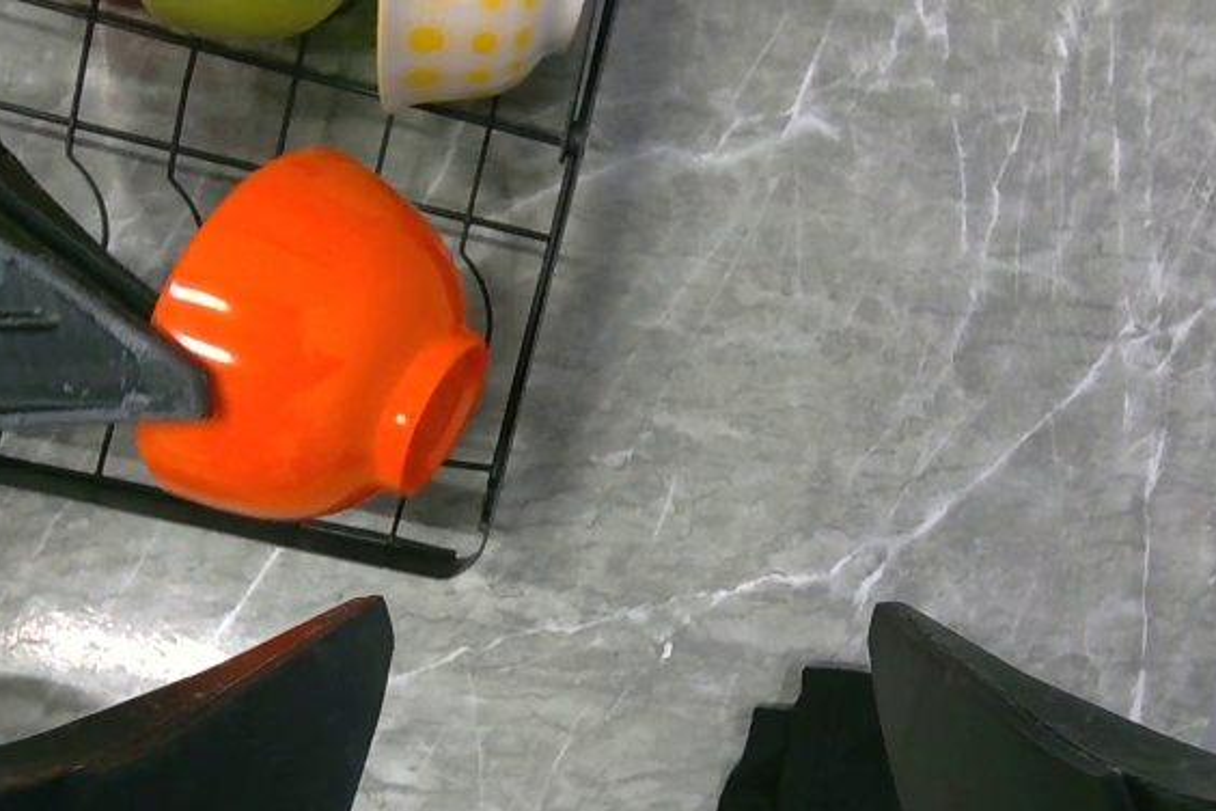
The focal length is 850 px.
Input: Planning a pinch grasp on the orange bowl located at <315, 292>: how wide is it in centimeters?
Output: 8.4 centimetres
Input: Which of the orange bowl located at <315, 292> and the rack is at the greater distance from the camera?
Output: the rack
